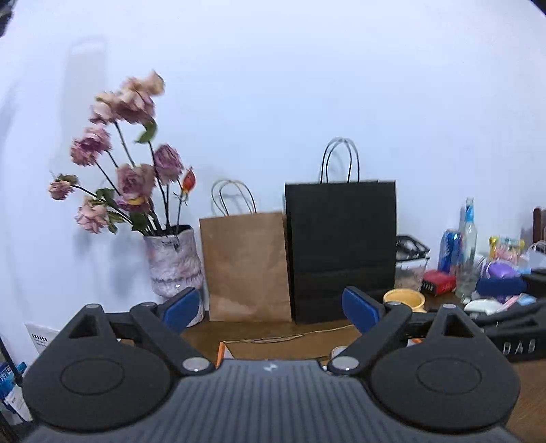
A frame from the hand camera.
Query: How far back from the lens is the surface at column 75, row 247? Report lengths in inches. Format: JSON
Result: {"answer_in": 25.4}
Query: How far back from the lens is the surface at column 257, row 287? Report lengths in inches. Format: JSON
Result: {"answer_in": 23.7}
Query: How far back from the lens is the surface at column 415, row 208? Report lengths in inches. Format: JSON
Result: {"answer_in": 26.2}
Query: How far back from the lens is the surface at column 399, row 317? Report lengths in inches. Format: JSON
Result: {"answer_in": 3.3}
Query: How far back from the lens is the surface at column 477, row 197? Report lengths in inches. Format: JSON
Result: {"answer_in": 26.2}
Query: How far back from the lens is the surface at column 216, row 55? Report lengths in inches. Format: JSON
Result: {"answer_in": 22.1}
